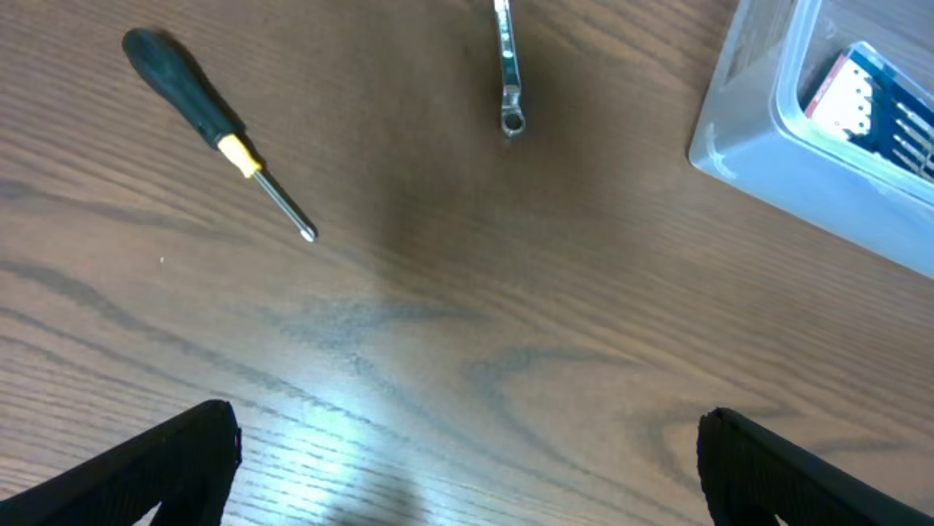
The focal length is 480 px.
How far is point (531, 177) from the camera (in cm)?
29.7
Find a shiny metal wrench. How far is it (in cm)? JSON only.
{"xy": [511, 114], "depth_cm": 29.2}
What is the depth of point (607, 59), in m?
0.309
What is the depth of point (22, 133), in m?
0.260
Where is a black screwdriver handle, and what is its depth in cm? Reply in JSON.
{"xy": [153, 51], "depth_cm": 25.6}
